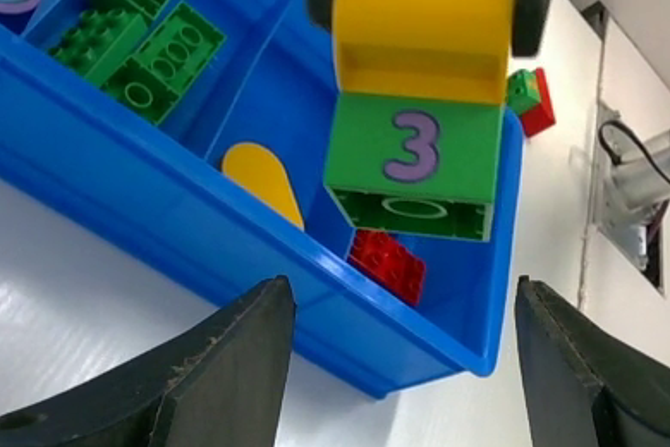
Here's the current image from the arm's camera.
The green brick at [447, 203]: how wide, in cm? 3.1
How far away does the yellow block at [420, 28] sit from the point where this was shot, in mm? 115
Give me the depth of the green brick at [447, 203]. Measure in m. 0.133
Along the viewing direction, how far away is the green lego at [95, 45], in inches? 12.4
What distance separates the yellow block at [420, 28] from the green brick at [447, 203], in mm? 35
